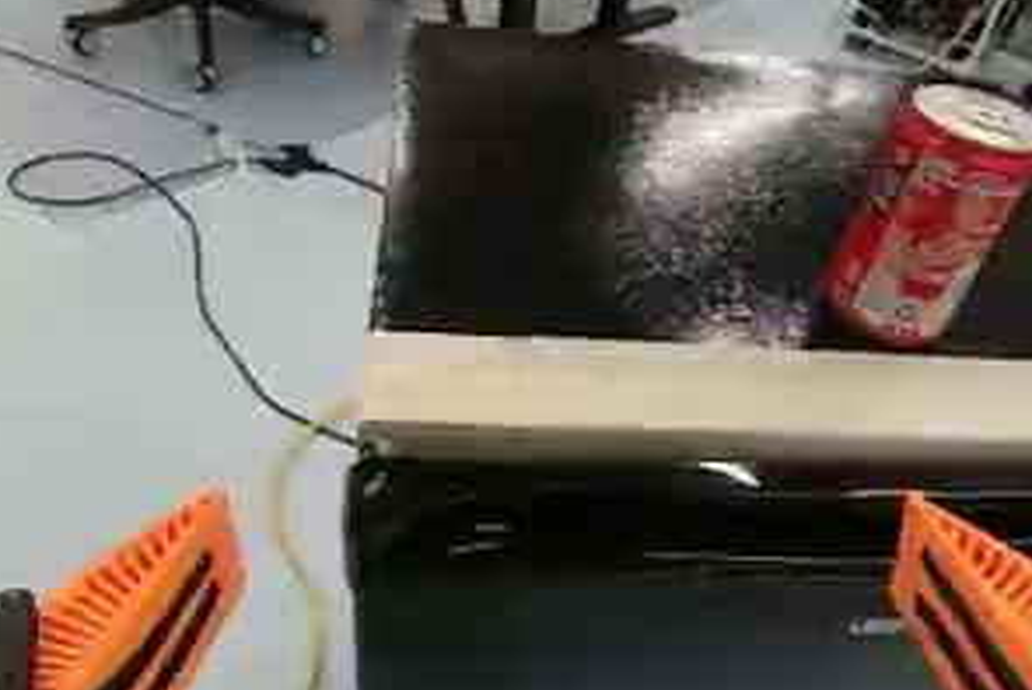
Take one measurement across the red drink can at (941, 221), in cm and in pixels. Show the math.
Physical size: about 5.7 cm
Edge pixels: (869, 179), (990, 250)
Size in the image = sqrt((990 - 869)^2 + (250 - 179)^2) = 140 px
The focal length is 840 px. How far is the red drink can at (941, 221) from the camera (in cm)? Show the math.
Distance = focal length * physical size / size in the image = 840 * 5.7 / 140 = 34.2 cm
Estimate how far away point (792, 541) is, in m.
0.33
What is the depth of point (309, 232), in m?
1.69
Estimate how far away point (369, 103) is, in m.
2.15
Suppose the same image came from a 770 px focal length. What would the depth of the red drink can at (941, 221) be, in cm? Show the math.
Distance = focal length * physical size / size in the image = 770 * 5.7 / 140 = 31.4 cm
